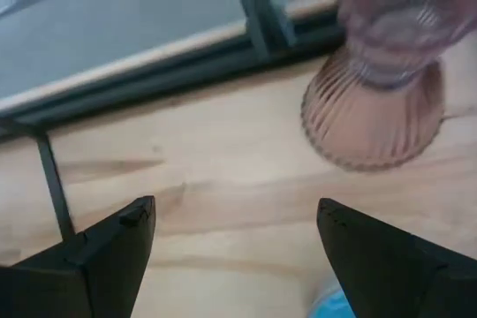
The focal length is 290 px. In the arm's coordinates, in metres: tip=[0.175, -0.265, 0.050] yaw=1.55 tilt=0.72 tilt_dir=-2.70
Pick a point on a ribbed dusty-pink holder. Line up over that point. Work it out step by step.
Ribbed dusty-pink holder: at (379, 98)
Where the gripper would land: (269, 218)
Gap right in the image ≈ 0.066 m
Gap up in the image ≈ 0.063 m
Image right, in the arm's axes = (cos(yaw), sin(yaw)) = (cos(1.55), sin(1.55)) = (0.021, 1.000)
Image up, in the arm's axes = (-sin(yaw), cos(yaw)) = (-1.000, 0.021)
Move = gap right × image right + gap up × image up = 0.066 × (0.021, 1.000) + 0.063 × (-1.000, 0.021) = (-0.062, 0.067) m
Target = tip + move = (0.175, -0.265) + (-0.062, 0.067) = (0.113, -0.198) m
Distance to move = √((-0.062)² + 0.067²) = 0.091 m
Lined up already (within 0.02 m)? 0.091 ≥ 0.02, so no
